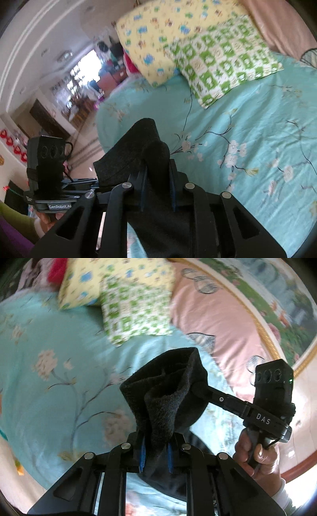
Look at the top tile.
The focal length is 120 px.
How far away does the bed at <247, 123> sit from the point where this was shot? Answer: 0.207 m
Work out whether the yellow patterned pillow at <158, 37> or the spot at <84, 150> is the more distant one. Answer: The spot at <84, 150>
Let me know the depth of the green checked pillow at <223, 59>. Answer: 0.257 m
How far into the scene is the spot at <249, 75>, counting from the camera? Answer: 0.254 m
If I'm looking through this camera, how far away is the spot at <180, 200>? Answer: 0.067 m
Report the point-to-point distance between the bed at <247, 123> and the green checked pillow at <223, 59>. Answer: 0.188 m
Does the spot at <158, 86> lie beyond 0.29 m of the camera? Return a boolean. Answer: True
